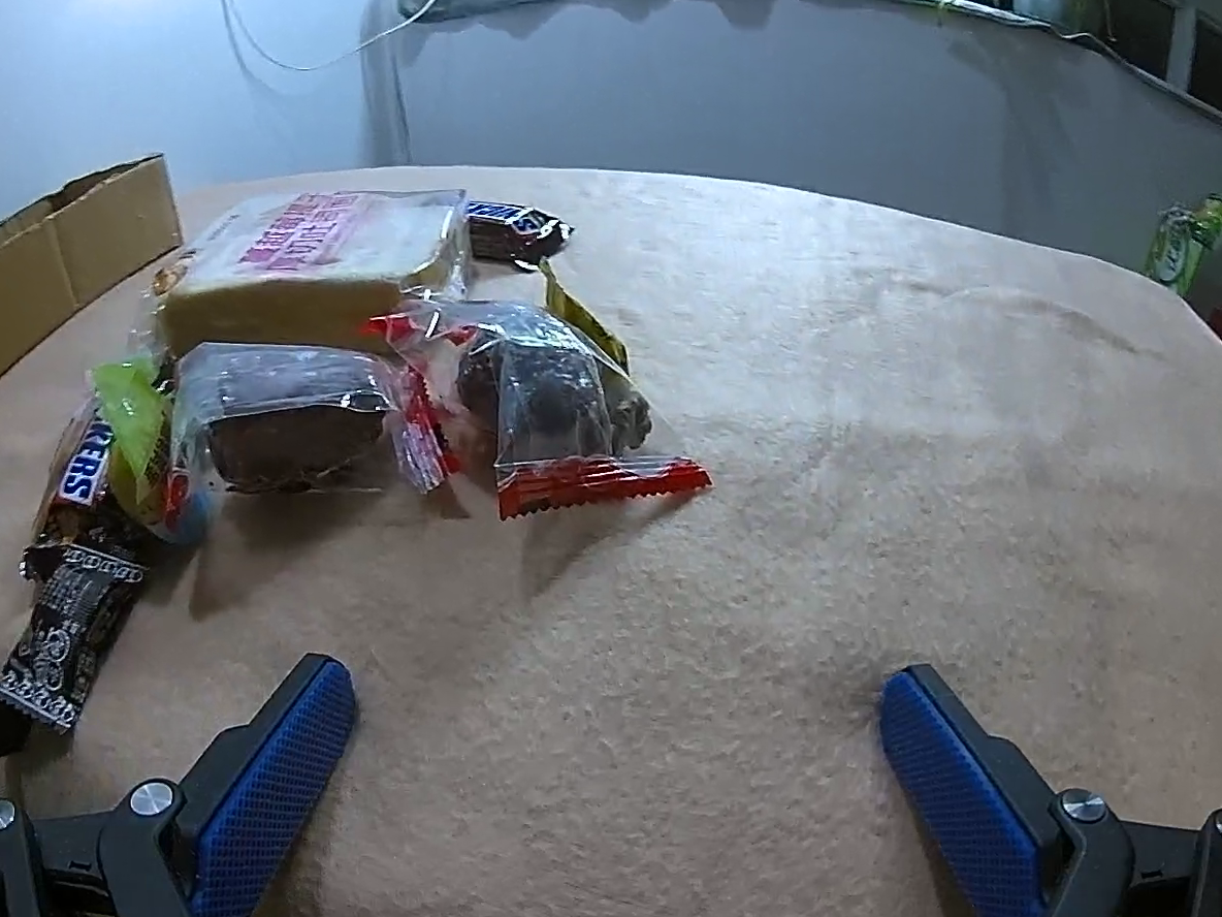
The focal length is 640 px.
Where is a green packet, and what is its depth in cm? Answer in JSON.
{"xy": [554, 287], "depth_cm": 17.2}
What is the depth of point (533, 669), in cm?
11.4
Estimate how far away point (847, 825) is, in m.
0.089
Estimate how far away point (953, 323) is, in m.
0.228
